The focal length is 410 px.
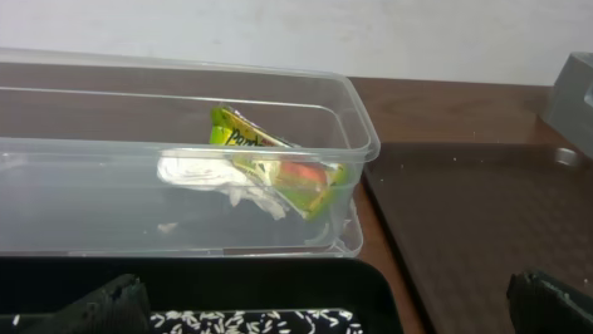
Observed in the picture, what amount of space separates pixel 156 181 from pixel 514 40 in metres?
0.62

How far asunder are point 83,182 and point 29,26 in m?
0.38

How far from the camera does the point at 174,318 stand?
26.5cm

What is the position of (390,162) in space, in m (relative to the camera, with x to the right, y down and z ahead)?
(0.102, -0.005, 0.436)

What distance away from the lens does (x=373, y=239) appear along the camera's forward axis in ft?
1.11

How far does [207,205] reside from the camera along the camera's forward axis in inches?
11.20

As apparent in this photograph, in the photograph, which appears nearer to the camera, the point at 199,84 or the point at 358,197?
the point at 199,84

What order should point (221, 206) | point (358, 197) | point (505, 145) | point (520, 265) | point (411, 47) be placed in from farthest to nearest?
point (411, 47) > point (505, 145) > point (358, 197) > point (520, 265) > point (221, 206)

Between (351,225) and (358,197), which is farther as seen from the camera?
(358,197)

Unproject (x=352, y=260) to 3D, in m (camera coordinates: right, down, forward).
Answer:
(0.036, 0.060, 0.263)

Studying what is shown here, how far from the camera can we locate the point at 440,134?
50.5cm

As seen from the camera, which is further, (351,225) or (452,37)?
(452,37)

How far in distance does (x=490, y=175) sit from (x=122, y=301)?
42.6 centimetres

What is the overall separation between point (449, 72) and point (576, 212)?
12.93 inches

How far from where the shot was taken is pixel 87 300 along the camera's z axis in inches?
3.23

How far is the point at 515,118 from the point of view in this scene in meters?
0.57

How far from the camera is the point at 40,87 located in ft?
1.13

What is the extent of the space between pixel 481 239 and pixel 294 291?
0.18m

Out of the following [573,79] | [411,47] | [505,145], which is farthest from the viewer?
[411,47]

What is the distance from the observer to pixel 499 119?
559mm

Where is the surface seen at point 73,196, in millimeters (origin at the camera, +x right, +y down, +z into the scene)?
(-139, 18, 266)

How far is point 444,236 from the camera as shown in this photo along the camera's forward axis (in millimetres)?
350

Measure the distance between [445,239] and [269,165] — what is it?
0.583 ft
